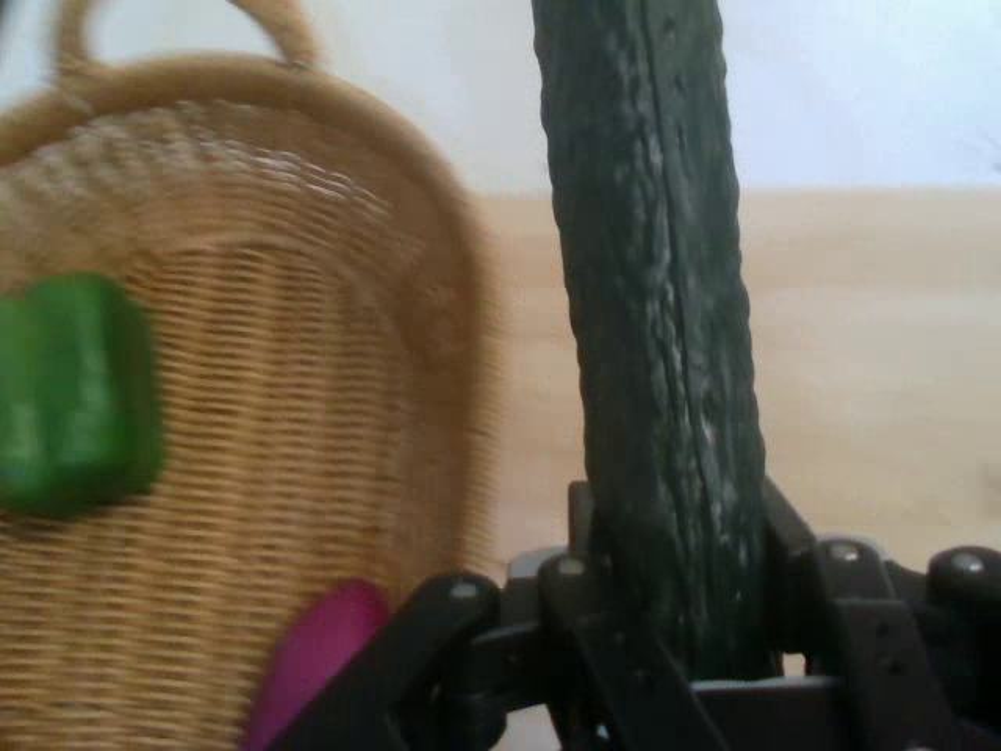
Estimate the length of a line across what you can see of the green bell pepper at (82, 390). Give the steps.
True size ≈ 9.0 cm
Endpoints: (82, 273), (82, 513)
Apparent size = 513 − 273 = 240 px
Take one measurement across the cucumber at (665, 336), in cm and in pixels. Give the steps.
True size ≈ 2.7 cm
Endpoints: (577, 346), (748, 328)
Apparent size = √((748 − 577)² + (346 − 328)²) = 172 px
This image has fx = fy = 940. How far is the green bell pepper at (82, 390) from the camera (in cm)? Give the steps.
Distance = focal length × true size / apparent size = 940 × 9.0 / 240 = 35.2 cm
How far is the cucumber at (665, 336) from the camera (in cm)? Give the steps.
Distance = focal length × true size / apparent size = 940 × 2.7 / 172 = 14.8 cm
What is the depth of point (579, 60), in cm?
14.4
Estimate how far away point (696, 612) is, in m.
0.14
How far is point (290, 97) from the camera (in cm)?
38.5
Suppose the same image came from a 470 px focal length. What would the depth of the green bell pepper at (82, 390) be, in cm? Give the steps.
Distance = focal length × true size / apparent size = 470 × 9.0 / 240 = 17.6 cm
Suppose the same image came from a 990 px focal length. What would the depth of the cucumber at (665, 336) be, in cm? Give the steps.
Distance = focal length × true size / apparent size = 990 × 2.7 / 172 = 15.5 cm
